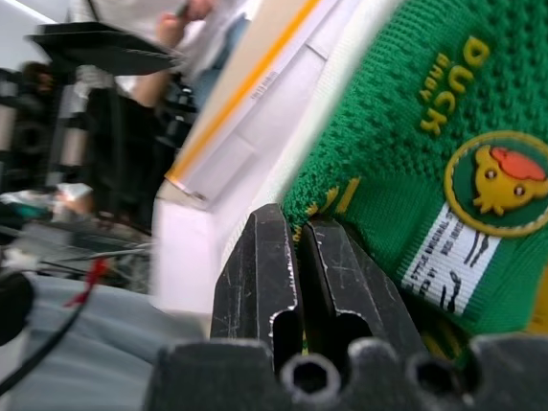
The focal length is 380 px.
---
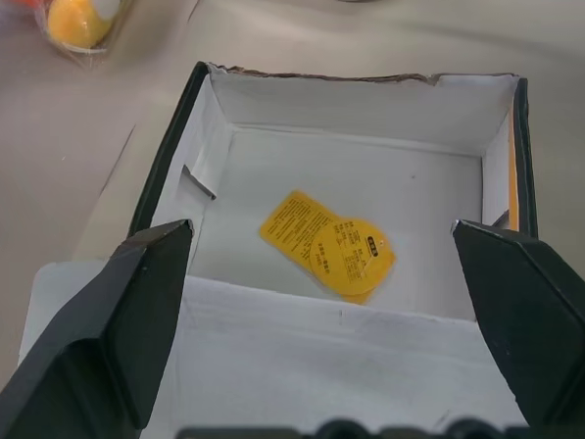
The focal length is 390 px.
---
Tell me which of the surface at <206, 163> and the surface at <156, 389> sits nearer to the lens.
surface at <156, 389>
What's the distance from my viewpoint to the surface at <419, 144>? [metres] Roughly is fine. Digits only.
0.24
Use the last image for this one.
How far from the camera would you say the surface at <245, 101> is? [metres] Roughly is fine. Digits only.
0.24
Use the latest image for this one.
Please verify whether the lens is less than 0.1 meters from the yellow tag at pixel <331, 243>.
No
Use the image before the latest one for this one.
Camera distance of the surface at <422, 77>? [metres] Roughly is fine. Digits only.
0.09
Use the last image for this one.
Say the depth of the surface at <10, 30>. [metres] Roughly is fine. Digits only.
0.32
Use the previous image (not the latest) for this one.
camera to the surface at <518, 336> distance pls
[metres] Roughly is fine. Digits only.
0.06
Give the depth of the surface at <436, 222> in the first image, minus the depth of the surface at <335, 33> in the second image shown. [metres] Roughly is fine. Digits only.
-0.20
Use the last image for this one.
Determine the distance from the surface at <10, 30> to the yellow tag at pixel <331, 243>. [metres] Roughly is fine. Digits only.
0.33
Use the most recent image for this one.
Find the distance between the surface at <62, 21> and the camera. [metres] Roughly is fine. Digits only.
0.29
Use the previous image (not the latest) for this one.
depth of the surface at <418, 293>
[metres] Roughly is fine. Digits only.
0.09
